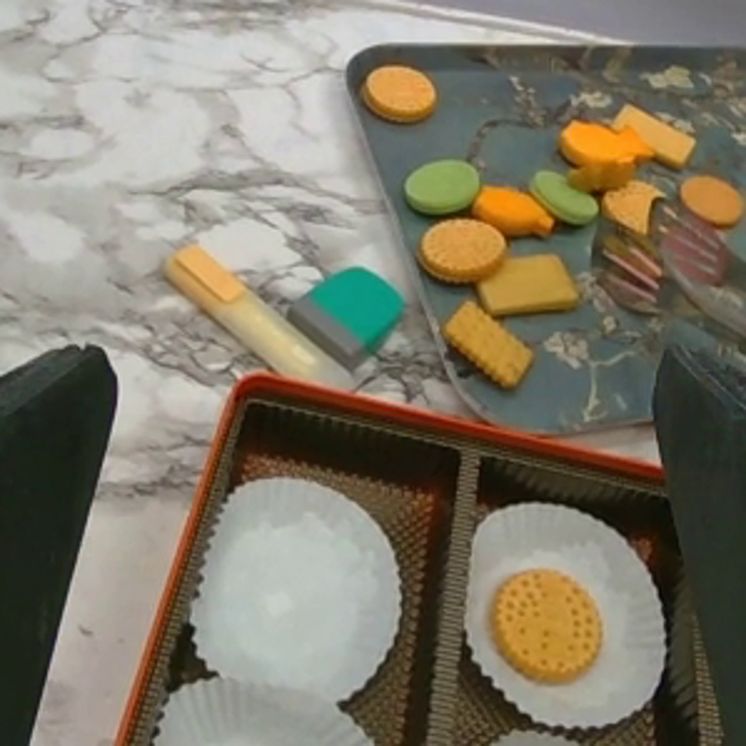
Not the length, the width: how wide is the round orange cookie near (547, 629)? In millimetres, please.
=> 49
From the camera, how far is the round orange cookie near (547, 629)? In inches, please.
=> 16.2
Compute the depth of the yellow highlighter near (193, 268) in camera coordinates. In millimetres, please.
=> 504
